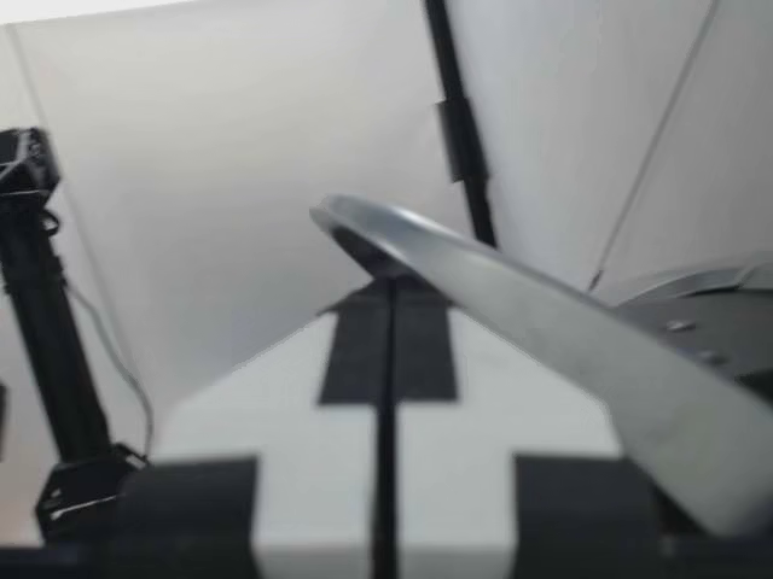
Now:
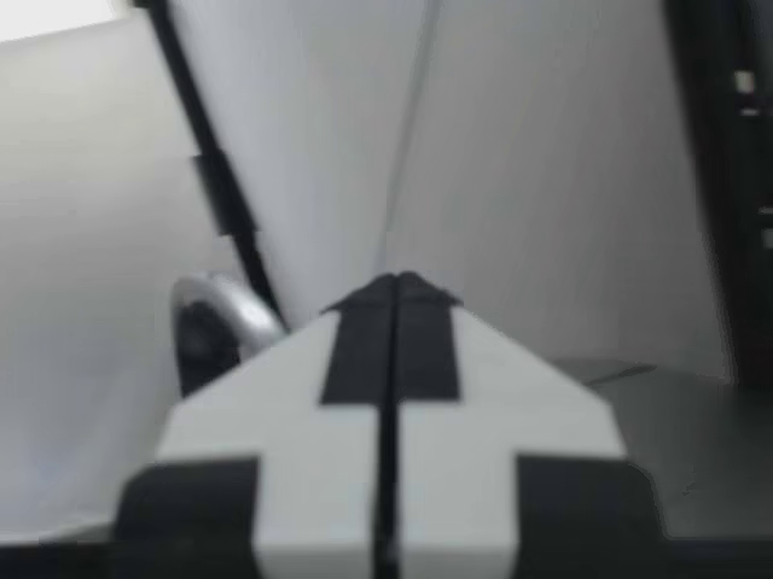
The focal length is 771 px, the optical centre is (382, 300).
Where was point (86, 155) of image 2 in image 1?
[300, 119]
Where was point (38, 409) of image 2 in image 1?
[235, 355]
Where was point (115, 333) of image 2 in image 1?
[310, 289]
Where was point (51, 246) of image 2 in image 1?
[261, 203]
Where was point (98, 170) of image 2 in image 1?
[309, 134]
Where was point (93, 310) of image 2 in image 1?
[293, 266]
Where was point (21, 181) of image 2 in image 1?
[241, 141]
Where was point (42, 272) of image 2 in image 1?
[252, 226]
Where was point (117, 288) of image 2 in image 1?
[316, 246]
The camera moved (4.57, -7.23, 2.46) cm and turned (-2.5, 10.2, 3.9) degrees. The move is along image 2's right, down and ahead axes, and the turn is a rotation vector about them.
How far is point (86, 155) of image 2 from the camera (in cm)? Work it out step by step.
In image 1: (300, 119)
Lens distortion: small
Without the rotation = (300, 119) rotated by (2.5, -10.2, -3.9) degrees = (141, 87)
Disparity in y = 87 - 155 = -68 px
Pixels from centre = 87 - 300 = -213 px
Depth = (focal length * move down - pixels from centre * move ahead) / disparity = (771 * (-7.23) - (-213) * 2.46) / (-68) = (-5574.33 - (-523.98)) / (-68) = -5050.35 / (-68) = 74.3 cm
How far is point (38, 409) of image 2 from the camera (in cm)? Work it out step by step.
In image 1: (235, 355)
Lens distortion: small
Without the rotation = (235, 355) rotated by (2.5, -10.2, -3.9) degrees = (90, 338)
Disparity in y = 338 - 409 = -71 px
Pixels from centre = 338 - 300 = 38 px
Depth = (focal length * move down - pixels from centre * move ahead) / disparity = (771 * (-7.23) - 38 * 2.46) / (-71) = (-5574.33 - 93.48) / (-71) = -5667.81 / (-71) = 79.8 cm
